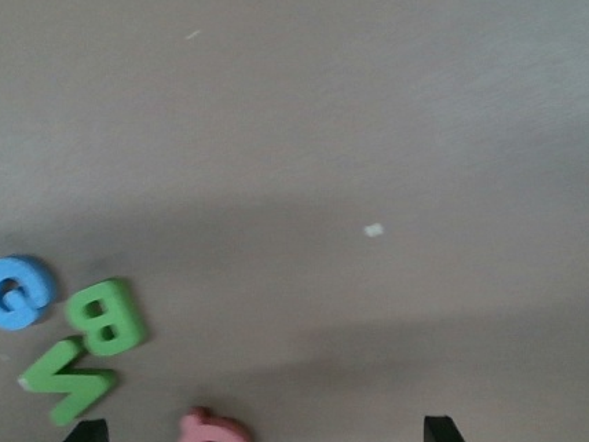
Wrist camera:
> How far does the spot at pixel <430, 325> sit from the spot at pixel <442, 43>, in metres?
about 0.115 metres
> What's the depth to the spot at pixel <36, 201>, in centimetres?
about 23.0 centimetres
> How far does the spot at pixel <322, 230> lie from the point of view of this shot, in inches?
about 8.7 inches
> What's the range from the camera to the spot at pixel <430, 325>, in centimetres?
about 22.3 centimetres
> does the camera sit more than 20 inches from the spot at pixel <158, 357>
no
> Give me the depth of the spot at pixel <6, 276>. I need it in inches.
about 8.9 inches
